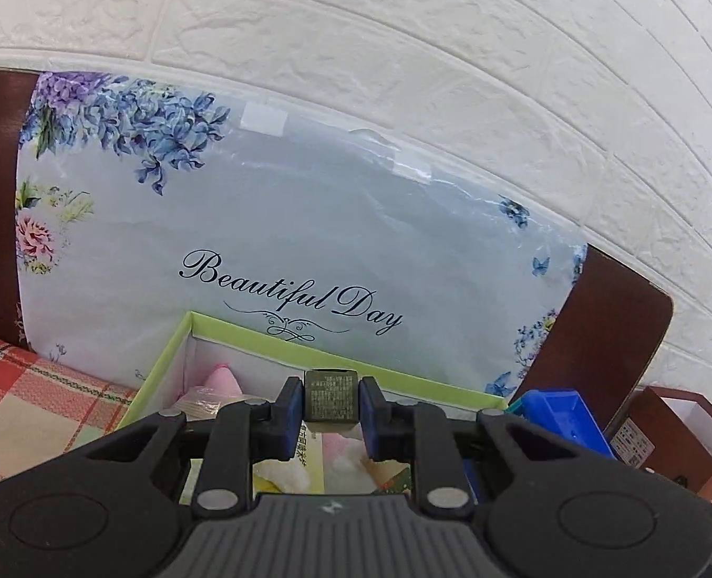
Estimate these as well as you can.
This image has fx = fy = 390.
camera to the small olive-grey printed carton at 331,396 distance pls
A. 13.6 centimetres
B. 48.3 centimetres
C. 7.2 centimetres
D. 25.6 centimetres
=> A
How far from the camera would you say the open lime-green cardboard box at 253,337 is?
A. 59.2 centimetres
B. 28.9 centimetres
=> B
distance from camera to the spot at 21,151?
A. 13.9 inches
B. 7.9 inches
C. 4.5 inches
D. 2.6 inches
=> B
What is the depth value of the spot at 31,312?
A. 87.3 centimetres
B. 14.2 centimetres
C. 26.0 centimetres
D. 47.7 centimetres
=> C
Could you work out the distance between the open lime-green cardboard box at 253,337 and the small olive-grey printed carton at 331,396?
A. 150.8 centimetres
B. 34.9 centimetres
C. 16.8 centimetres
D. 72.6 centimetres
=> C
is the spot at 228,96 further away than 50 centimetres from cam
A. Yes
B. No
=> B
